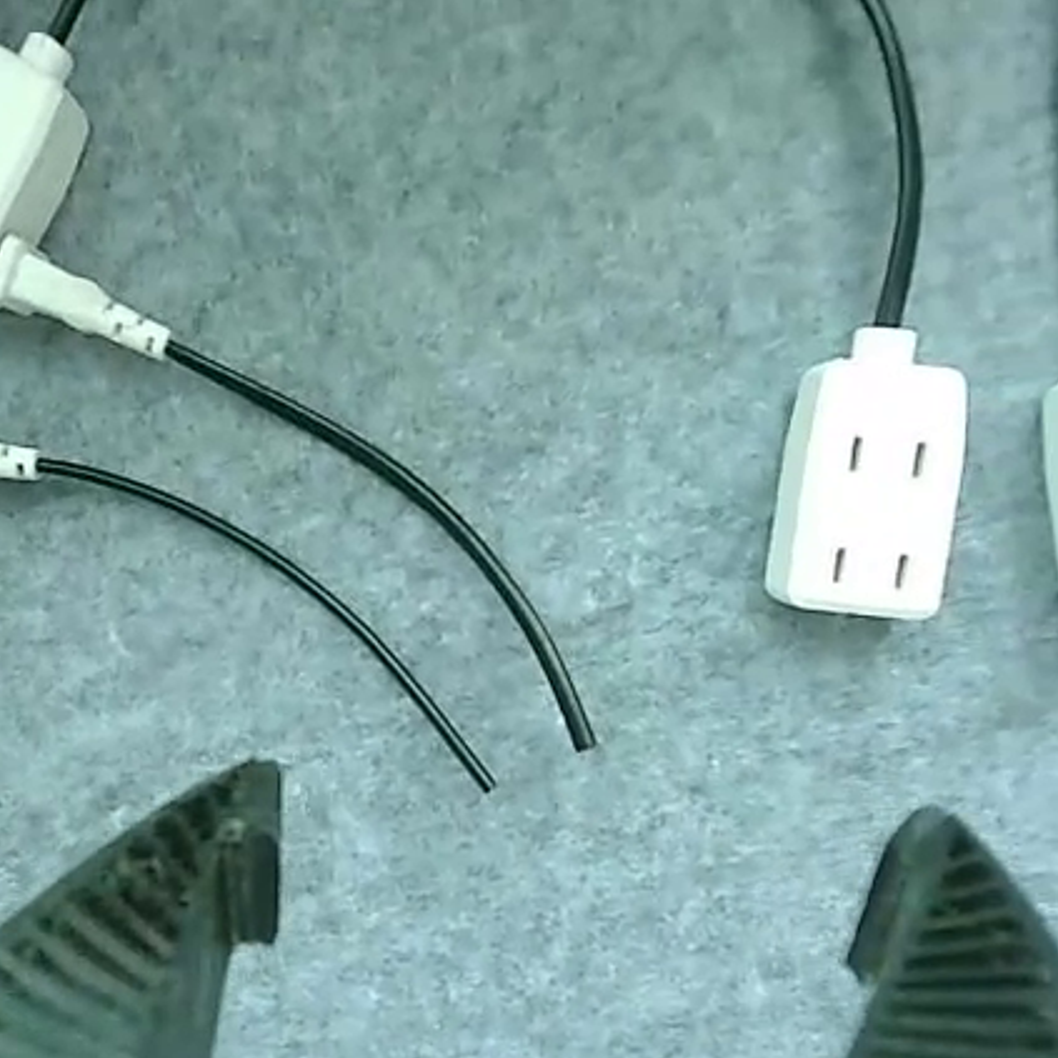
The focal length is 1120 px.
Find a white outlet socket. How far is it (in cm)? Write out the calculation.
Position in the image: (869, 488)
Opposite edges: (849, 613), (893, 329)
Size in the image = √((893 - 849)² + (613 - 329)²) = 287 px
Physical size ≈ 5.7 cm
Distance from the camera = focal length · physical size / size in the image = 1120 · 5.7 / 287 = 22.2 cm
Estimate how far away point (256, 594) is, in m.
0.262
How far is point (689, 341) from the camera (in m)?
0.241
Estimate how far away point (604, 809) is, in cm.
25.5
